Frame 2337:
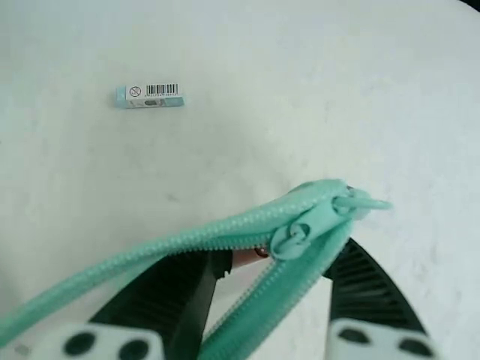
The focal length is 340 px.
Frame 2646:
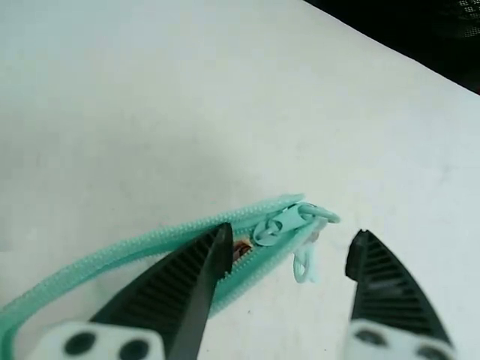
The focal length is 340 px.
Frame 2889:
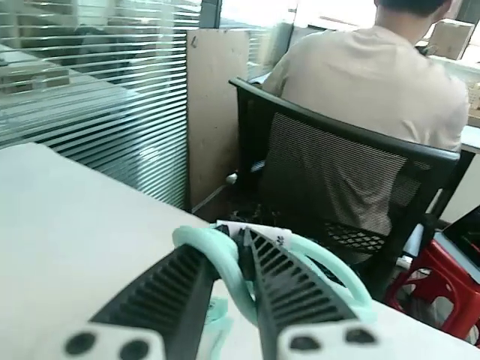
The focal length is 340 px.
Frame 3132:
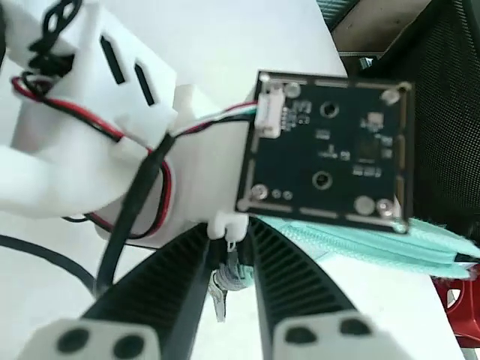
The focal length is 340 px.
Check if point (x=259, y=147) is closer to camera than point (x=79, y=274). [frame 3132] Yes
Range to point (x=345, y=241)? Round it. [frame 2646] Point (x=345, y=241) has a depth from the camera of 34 cm.
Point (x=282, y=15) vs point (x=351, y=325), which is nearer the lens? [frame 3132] Comparing point (x=282, y=15) with point (x=351, y=325), the nearer to the camera is point (x=351, y=325).
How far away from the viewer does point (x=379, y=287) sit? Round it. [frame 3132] The estimated depth of point (x=379, y=287) from the camera is 43 cm.
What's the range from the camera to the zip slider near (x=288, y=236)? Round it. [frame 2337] The camera is separated from the zip slider near (x=288, y=236) by 10 cm.
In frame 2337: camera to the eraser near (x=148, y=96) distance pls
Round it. The scene depth at the eraser near (x=148, y=96) is 29 cm.
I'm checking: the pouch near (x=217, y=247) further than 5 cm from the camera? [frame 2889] Yes
